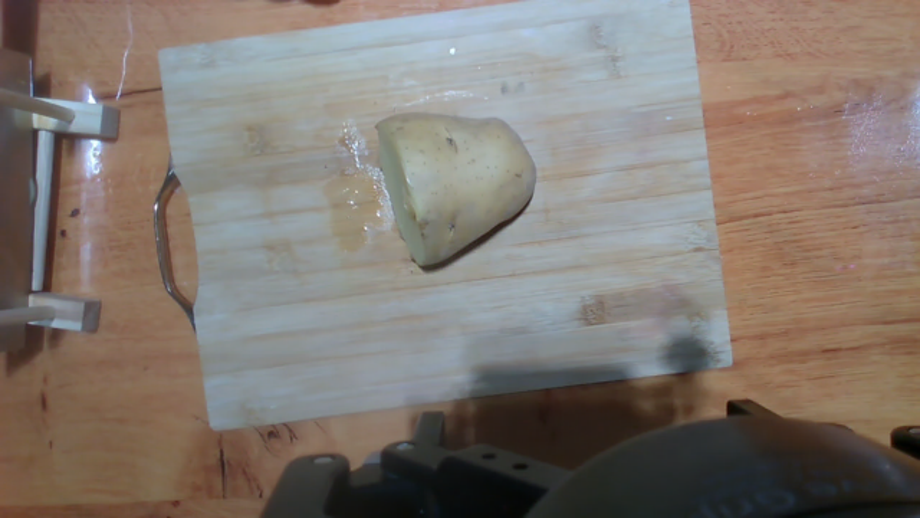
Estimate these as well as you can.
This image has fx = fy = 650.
- Let's figure out how wide the potato is.
[A] 128 mm
[B] 82 mm
[C] 53 mm
[D] 34 mm
- [B] 82 mm
- How far from the camera would you say the potato is?
[A] 2797 mm
[B] 702 mm
[C] 352 mm
[D] 1401 mm
- [C] 352 mm
